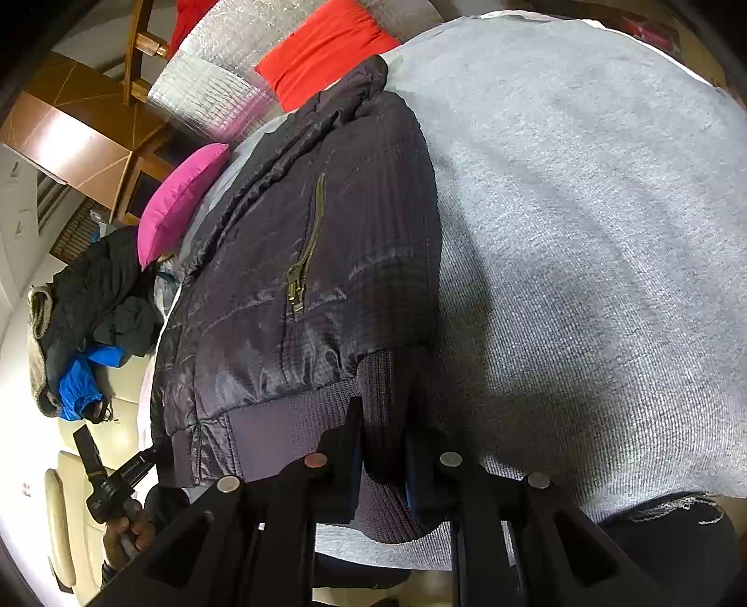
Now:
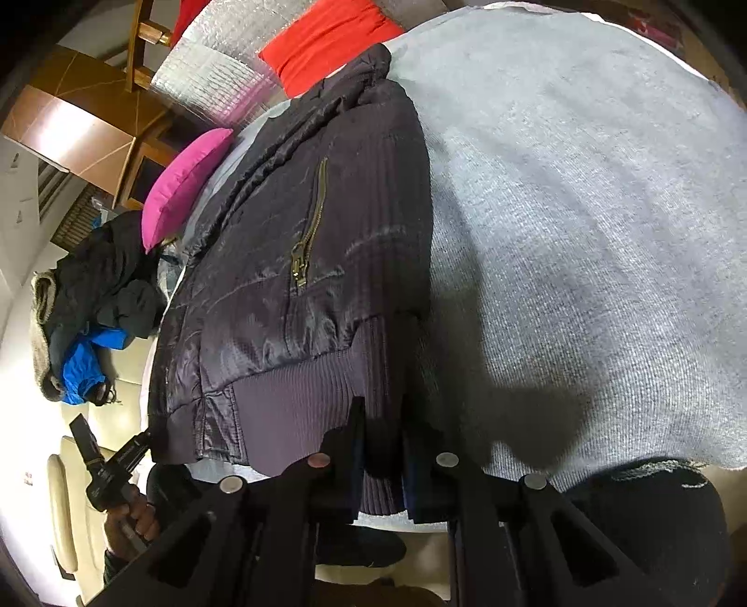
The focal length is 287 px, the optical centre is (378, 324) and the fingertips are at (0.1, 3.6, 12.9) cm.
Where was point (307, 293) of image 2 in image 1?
[305, 319]
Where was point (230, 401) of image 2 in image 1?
[226, 430]
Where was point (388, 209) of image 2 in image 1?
[392, 231]
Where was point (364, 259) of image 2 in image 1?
[368, 286]
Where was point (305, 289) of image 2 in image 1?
[302, 314]
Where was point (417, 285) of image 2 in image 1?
[425, 317]
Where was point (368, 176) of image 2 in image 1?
[369, 193]
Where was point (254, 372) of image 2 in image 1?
[250, 402]
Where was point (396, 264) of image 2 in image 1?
[403, 292]
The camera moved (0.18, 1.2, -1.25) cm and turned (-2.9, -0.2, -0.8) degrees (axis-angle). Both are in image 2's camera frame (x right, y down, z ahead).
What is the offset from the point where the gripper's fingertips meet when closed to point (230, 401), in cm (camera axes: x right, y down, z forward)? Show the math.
Same point in image 1: (226, 430)
Lens distortion: too large to triangulate
Depth by eye: about 18.1 cm
Right of the camera: about -10.6 cm
Down from the camera: about 5.5 cm
Offset = (right, down, depth) - fingertips = (-10.6, 5.5, 18.1) - (0.1, 3.6, 12.9) = (-10.7, 1.9, 5.2) cm
Is that point where the fingertips would close? no
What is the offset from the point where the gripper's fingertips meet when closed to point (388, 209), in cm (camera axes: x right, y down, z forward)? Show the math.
Same point in image 1: (392, 231)
Lens distortion: too large to triangulate
Depth by eye: about 12.3 cm
Right of the camera: about 0.4 cm
Down from the camera: about -5.2 cm
Offset = (right, down, depth) - fingertips = (0.4, -5.2, 12.3) - (0.1, 3.6, 12.9) = (0.3, -8.8, -0.6) cm
Is that point where the fingertips would close? no
